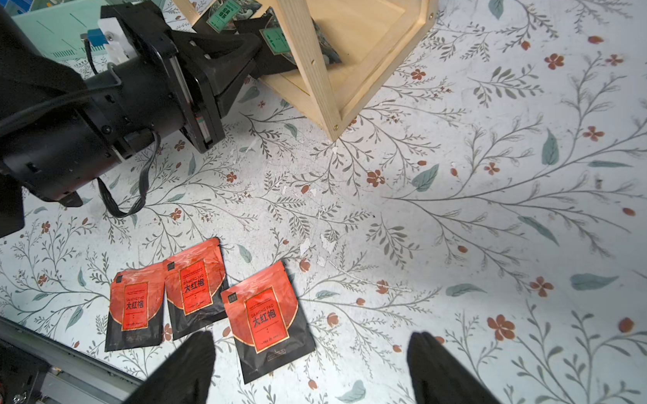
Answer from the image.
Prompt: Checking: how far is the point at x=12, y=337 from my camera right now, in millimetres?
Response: about 351 millimetres

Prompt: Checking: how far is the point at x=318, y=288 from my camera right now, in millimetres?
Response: about 272 millimetres

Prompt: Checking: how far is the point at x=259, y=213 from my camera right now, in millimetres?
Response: about 309 millimetres

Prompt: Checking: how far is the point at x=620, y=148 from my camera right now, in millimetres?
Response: about 240 millimetres

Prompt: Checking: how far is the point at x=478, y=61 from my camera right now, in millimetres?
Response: about 292 millimetres

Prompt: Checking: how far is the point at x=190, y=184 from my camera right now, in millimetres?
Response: about 344 millimetres

